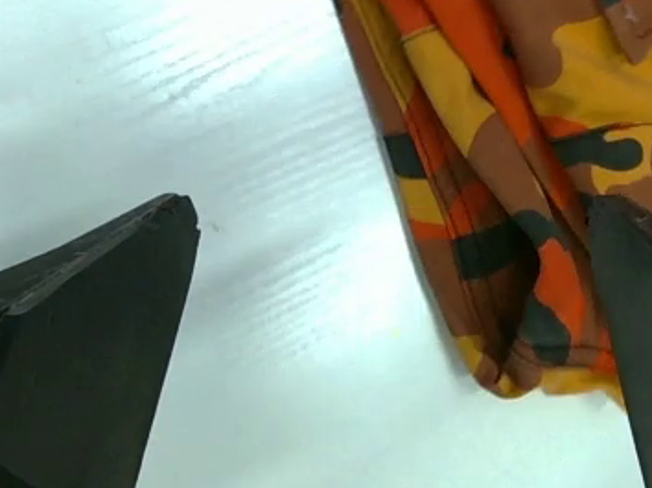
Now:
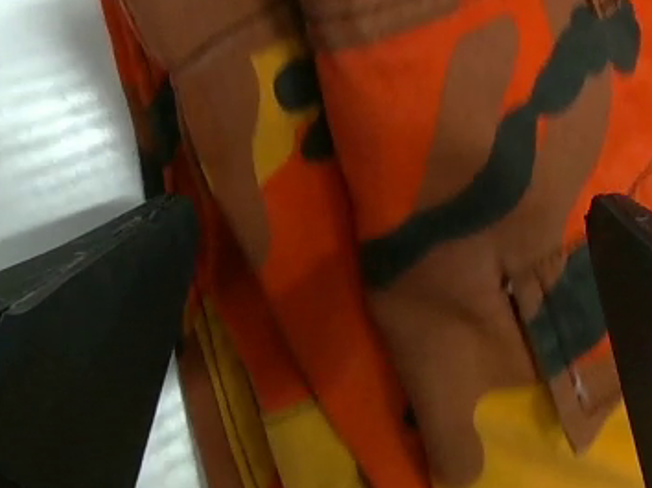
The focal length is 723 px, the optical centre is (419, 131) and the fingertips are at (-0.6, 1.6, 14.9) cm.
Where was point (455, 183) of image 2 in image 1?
out of view
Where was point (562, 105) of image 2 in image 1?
out of view
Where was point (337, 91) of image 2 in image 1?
out of view
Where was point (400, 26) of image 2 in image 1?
out of view
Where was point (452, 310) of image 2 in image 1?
out of view
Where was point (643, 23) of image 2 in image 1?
out of view
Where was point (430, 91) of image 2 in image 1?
out of view
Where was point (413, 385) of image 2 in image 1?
[504, 12]
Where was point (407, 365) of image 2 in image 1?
out of view
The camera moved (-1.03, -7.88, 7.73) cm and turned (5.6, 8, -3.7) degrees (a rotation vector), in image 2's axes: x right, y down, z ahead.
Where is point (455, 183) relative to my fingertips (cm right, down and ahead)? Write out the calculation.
In image 1: out of view, so can't triangulate
Depth by eye ≈ 16.1 cm
Right of the camera = (x − centre x) × depth / focal length = (455 − 419) × 16.1 / 723 = 0.8 cm
Down from the camera = (y − centre y) × depth / focal length = (183 − 131) × 16.1 / 723 = 1.2 cm
Offset = (right, down, depth) − fingertips = (0.8, 1.2, 16.1) − (-0.6, 1.6, 14.9) = (1.4, -0.4, 1.2) cm
Between the fingers? maybe
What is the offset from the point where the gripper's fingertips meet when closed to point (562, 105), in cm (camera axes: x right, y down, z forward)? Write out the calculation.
In image 1: out of view, so can't triangulate
Depth by eye ≈ 17.7 cm
Right of the camera = (x − centre x) × depth / focal length = (562 − 419) × 17.7 / 723 = 3.5 cm
Down from the camera = (y − centre y) × depth / focal length = (105 − 131) × 17.7 / 723 = -0.6 cm
Offset = (right, down, depth) − fingertips = (3.5, -0.6, 17.7) − (-0.6, 1.6, 14.9) = (4.1, -2.2, 2.8) cm
Between the fingers? no
